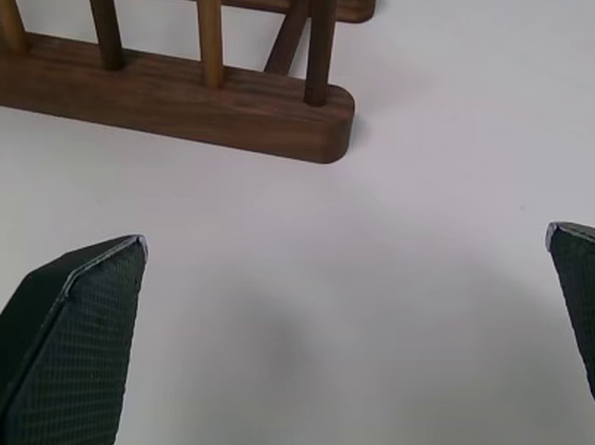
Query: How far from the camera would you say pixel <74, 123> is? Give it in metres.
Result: Around 0.220 m.
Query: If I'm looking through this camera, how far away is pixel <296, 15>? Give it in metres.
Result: Maybe 0.257 m.
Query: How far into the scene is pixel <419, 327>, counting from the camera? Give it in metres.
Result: Close to 0.158 m.
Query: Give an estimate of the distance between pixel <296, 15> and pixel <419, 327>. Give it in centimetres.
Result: approx 16.0 cm
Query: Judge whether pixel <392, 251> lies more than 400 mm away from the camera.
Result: no
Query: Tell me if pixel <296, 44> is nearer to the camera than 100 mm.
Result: no
